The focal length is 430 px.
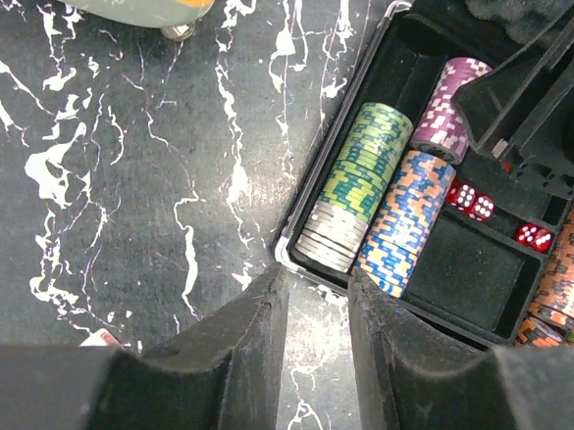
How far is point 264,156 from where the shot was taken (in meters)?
0.315

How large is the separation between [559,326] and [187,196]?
0.965 ft

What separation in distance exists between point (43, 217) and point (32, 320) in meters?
0.069

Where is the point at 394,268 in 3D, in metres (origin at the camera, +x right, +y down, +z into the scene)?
(0.072, 0.036, 0.277)

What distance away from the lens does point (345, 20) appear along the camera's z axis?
32.4cm

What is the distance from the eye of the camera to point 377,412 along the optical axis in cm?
7.4

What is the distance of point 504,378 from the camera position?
0.031 metres

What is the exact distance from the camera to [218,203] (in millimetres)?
311

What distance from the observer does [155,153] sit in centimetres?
30.6

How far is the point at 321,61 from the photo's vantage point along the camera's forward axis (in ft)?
1.053

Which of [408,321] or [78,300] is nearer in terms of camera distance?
[408,321]

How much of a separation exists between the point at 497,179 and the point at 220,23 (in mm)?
245

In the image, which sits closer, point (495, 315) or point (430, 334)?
point (430, 334)

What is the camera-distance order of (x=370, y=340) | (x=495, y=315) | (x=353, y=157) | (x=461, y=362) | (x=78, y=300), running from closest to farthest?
1. (x=461, y=362)
2. (x=370, y=340)
3. (x=353, y=157)
4. (x=78, y=300)
5. (x=495, y=315)

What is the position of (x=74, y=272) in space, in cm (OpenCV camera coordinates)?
(-14.4, 4.0, 29.9)

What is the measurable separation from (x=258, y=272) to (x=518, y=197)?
219 mm

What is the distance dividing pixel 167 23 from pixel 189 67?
5.9cm

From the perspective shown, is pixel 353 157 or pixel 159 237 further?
pixel 159 237

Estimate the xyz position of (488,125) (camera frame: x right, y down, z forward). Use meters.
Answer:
(0.116, -0.052, 0.236)

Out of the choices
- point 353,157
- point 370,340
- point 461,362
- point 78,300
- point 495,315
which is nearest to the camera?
point 461,362

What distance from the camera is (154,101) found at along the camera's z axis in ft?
1.006

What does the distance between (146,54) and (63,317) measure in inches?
7.48

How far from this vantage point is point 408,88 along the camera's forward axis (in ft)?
1.050
